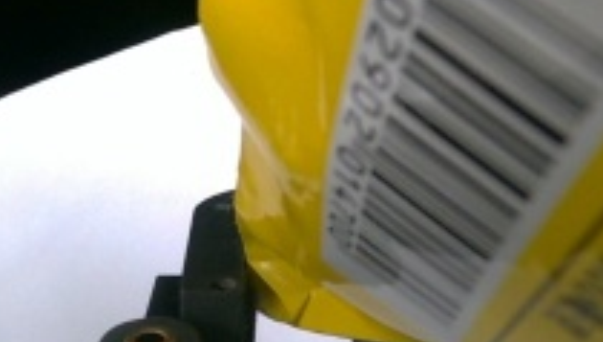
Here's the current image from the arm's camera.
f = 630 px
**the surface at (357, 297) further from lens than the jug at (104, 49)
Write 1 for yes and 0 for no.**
I can't answer that: there isn't a jug in the photo.

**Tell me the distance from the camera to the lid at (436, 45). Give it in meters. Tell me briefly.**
I can't see the lid here.

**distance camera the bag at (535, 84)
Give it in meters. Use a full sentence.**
The distance between the camera and the bag at (535, 84) comes out to 0.05 meters.

